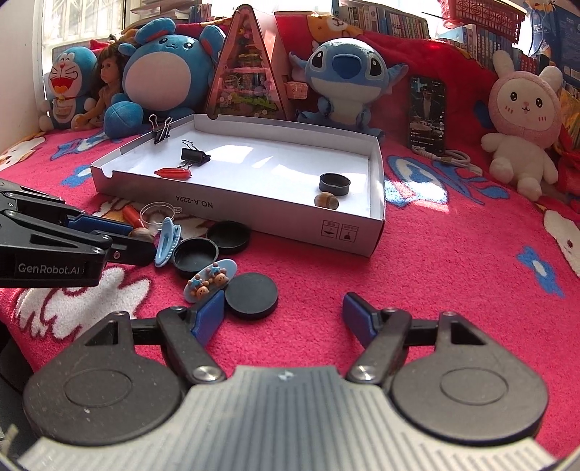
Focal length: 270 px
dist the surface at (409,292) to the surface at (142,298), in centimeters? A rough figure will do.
About 18 centimeters, straight-line.

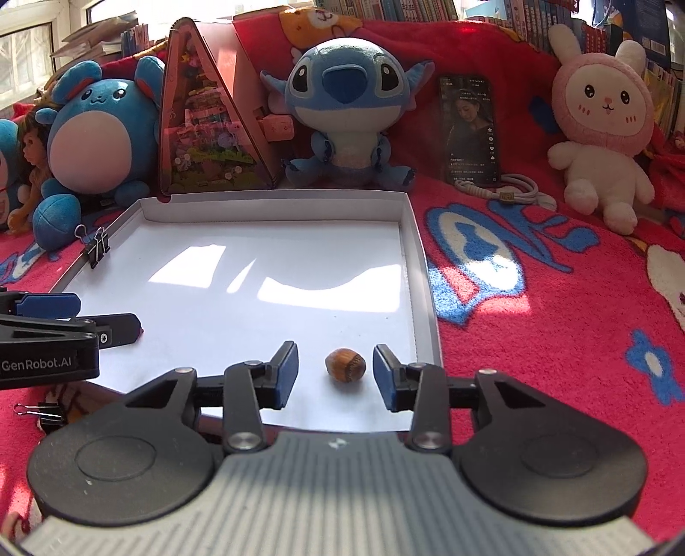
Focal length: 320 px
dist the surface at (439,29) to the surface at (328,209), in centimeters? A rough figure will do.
About 33 centimeters, straight-line.

